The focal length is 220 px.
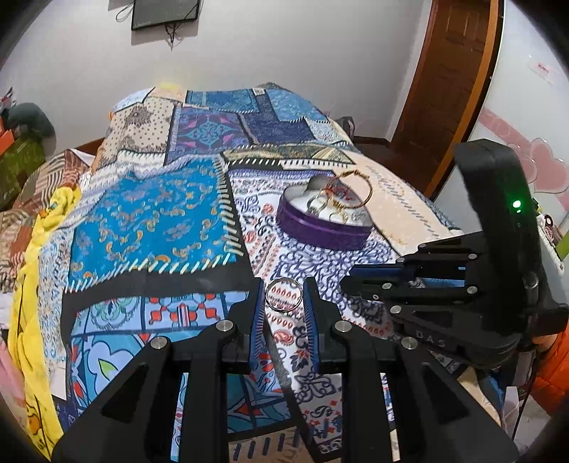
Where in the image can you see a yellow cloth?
(32, 256)

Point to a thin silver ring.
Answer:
[283, 294]

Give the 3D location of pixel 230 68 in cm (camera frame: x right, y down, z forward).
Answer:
(-34.4, -101.7, 108.3)

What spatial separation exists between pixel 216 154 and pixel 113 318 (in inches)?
14.20

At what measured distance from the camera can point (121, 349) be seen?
108 millimetres

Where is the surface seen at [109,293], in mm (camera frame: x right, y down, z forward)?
(-152, 55, 137)

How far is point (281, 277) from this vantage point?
190 millimetres

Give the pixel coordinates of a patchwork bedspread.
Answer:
[149,221]

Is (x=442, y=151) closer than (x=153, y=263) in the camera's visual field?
No

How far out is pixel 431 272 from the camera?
140 mm

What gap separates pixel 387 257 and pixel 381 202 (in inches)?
4.81

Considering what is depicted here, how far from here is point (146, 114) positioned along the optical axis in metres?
0.438

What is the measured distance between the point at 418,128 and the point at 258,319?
216.3 centimetres

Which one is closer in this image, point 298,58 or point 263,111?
point 263,111

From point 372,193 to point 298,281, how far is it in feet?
0.718

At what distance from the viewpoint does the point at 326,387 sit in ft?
0.408

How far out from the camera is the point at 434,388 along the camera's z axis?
0.044m

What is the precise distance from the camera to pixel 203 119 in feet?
1.692

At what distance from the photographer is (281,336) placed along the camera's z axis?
15.7cm

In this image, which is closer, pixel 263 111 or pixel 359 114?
pixel 263 111
